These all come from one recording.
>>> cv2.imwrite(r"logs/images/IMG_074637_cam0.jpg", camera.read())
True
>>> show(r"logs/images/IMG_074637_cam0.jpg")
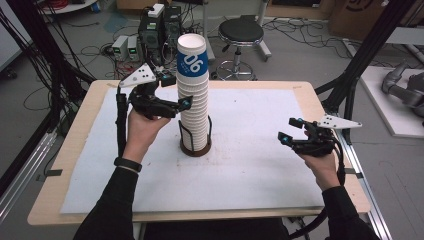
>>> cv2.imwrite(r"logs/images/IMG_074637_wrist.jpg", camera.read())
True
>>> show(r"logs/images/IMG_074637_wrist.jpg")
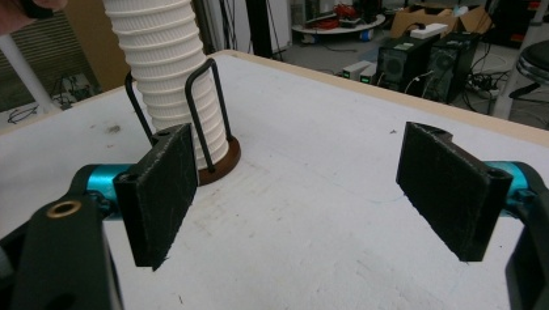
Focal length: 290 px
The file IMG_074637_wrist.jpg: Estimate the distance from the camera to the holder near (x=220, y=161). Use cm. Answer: 34.7 cm
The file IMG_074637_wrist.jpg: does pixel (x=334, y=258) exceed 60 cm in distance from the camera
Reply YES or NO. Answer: NO
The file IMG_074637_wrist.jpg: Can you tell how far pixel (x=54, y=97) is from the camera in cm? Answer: 206.2 cm
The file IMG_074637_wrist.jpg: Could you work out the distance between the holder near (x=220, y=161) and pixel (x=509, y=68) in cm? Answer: 233.8 cm
